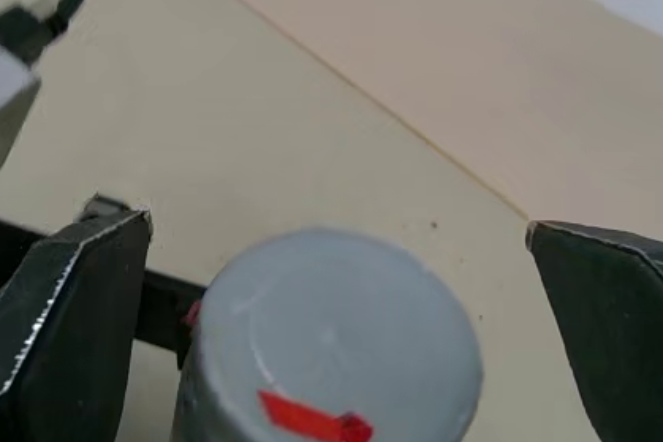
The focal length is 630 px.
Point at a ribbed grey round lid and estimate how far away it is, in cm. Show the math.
Pixel: (333, 363)
Opposite edges: (192, 338), (478, 401)
Apparent size = √((478 - 192)² + (401 - 338)²) = 293 px
True size ≈ 4.4 cm
Depth = focal length · true size / apparent size = 630 · 4.4 / 293 = 9.5 cm
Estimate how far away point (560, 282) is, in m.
0.093
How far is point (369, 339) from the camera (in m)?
0.096
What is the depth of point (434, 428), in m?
0.085
